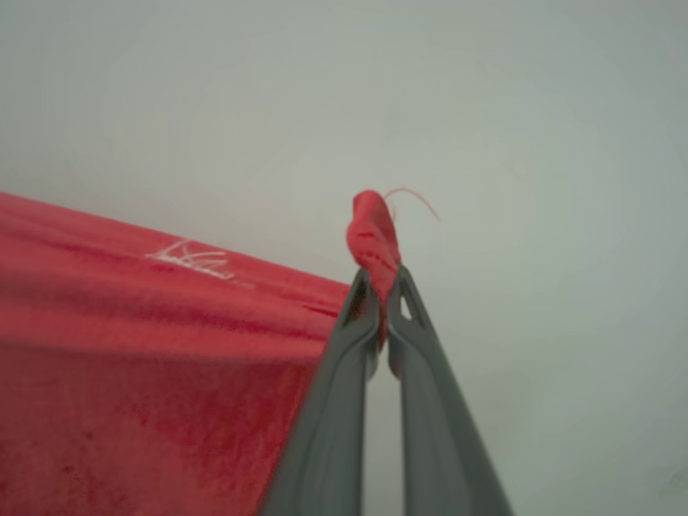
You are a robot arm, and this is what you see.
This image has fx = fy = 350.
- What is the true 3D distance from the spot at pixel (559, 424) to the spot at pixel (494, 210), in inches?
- I'd say 7.8 inches.
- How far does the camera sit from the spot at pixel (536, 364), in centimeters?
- I'd say 27.0 centimeters.
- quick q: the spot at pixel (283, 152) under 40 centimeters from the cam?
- Yes
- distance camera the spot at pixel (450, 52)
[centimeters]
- Around 23.2 centimeters.
